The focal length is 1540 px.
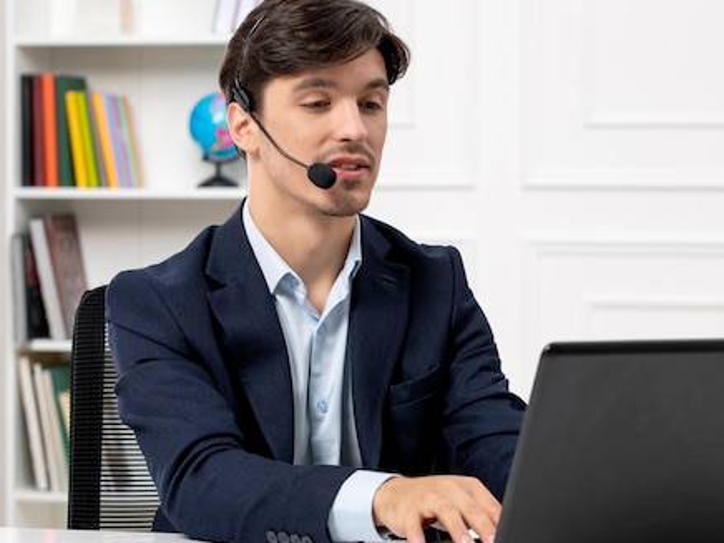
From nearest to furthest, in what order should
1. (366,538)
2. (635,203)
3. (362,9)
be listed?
(366,538) → (362,9) → (635,203)

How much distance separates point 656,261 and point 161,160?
1.25 meters

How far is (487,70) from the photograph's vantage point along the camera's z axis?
12.0 feet

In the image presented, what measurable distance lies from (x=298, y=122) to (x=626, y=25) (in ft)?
6.37

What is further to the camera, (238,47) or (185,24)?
(185,24)

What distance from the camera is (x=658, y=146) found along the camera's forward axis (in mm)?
3618

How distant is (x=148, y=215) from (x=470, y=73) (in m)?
0.90

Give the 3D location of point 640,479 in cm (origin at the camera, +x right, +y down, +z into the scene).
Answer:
(22, 17, 122)

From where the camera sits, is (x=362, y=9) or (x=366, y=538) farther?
(x=362, y=9)

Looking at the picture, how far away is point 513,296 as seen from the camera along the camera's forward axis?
3658 mm

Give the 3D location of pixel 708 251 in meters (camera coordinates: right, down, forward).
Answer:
(0.82, -0.05, 3.60)

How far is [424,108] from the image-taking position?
370cm

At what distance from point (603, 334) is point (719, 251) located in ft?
1.10

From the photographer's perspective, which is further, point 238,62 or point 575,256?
point 575,256

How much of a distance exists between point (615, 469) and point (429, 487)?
0.89 feet

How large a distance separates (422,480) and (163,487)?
0.31 meters

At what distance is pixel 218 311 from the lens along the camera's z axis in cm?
177

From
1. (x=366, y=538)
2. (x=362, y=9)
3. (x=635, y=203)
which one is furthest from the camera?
(x=635, y=203)

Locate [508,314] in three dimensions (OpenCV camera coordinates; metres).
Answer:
(0.35, 0.10, 3.66)

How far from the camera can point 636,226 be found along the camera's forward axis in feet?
11.9

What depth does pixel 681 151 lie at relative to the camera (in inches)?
142

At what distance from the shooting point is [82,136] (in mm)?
3748

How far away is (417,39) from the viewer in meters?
3.69
